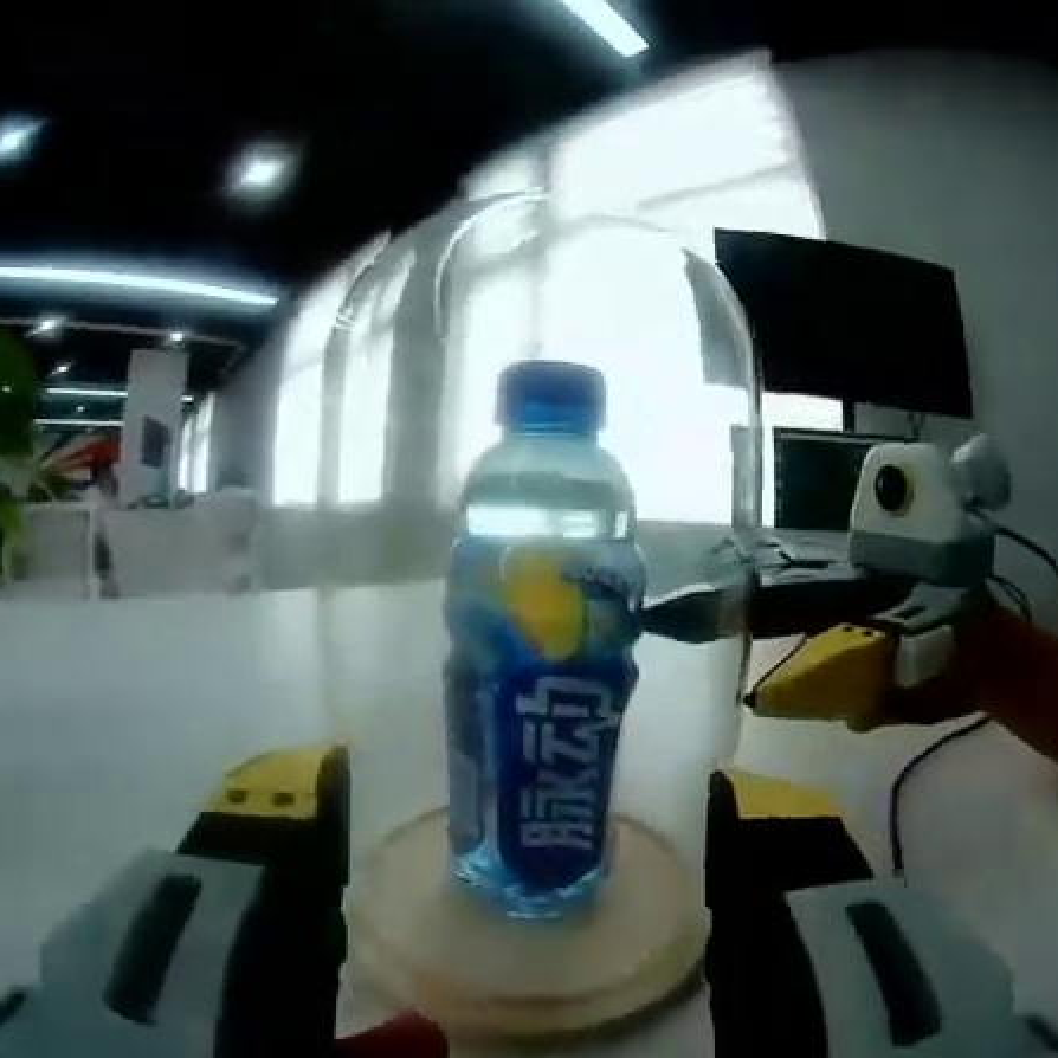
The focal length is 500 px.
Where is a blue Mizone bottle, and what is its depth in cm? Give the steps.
Location: (550, 571)
Edges: (449, 630), (630, 647)
Span in the image = sqrt((630 - 449)**2 + (647 - 630)**2) = 182 px
Real span ~ 5.7 cm
Depth = focal length * real span / span in the image = 500 * 5.7 / 182 = 15.7 cm
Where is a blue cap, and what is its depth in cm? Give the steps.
Location: (543, 394)
Edges: (498, 393), (604, 399)
Span in the image = sqrt((604 - 498)**2 + (399 - 393)**2) = 106 px
Real span ~ 3.4 cm
Depth = focal length * real span / span in the image = 500 * 3.4 / 106 = 16.0 cm
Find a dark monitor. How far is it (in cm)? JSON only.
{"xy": [860, 327], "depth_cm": 84.6}
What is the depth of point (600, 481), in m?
0.151
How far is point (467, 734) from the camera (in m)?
0.156
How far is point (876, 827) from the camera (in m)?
0.212
